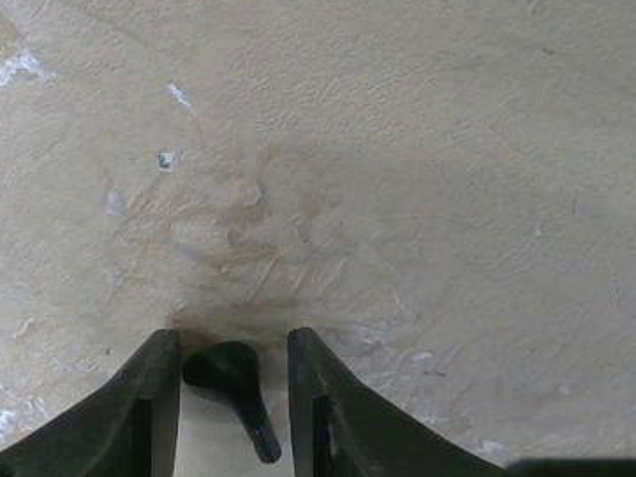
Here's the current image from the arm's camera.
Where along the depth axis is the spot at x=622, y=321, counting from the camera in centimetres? 16.6cm
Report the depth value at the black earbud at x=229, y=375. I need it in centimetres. 15.1cm
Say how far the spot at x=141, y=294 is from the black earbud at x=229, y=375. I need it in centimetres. 2.6cm
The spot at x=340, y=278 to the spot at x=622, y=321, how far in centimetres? 6.7cm
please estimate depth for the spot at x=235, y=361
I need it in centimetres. 15.1cm
